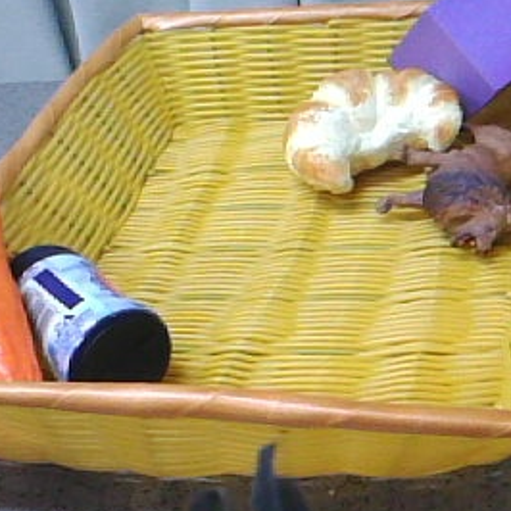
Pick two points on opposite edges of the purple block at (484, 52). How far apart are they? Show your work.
Physical span ≈ 5.8 cm
Opposite edges: (438, 1), (510, 81)
Apparent span = sqrt((510 - 438)^2 + (81 - 1)^2) = 108 px
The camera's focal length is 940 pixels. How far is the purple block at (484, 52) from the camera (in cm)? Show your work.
Depth = focal length * physical span / apparent span = 940 * 5.8 / 108 = 50.5 cm
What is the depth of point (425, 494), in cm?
34.0
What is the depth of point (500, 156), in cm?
48.8
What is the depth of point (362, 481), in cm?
34.9
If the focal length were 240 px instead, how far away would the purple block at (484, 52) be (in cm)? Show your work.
Depth = focal length * physical span / apparent span = 240 * 5.8 / 108 = 12.9 cm
